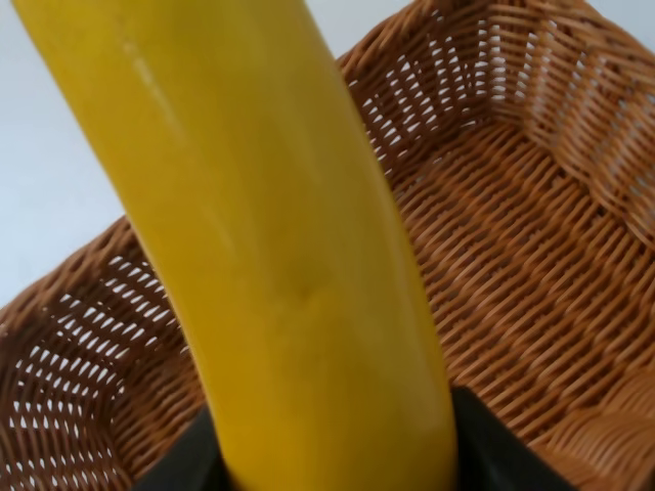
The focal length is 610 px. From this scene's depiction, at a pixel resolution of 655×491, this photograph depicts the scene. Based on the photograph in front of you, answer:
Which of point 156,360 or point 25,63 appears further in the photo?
point 25,63

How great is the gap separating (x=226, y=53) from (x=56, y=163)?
0.321m

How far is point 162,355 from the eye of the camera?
27.3 centimetres

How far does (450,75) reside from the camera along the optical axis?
26.4 centimetres

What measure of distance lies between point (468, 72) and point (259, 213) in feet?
0.716

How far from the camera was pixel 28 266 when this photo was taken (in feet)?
1.095

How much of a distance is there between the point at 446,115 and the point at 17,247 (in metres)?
0.239

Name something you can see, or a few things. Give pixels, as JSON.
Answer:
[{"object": "banana", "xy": [277, 257]}, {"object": "basket", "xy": [532, 205]}]

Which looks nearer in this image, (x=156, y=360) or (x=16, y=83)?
(x=156, y=360)

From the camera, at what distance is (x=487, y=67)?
0.859 feet

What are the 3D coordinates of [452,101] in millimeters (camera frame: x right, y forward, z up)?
(55, 269, 64)

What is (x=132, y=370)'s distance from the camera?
273mm

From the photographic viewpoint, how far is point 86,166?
34.8cm

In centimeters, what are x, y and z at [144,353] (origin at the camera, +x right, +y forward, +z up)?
(-7.9, 27.2, -4.6)

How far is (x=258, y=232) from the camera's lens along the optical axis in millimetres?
70

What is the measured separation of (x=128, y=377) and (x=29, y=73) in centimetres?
22.0

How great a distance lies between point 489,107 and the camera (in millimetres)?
270
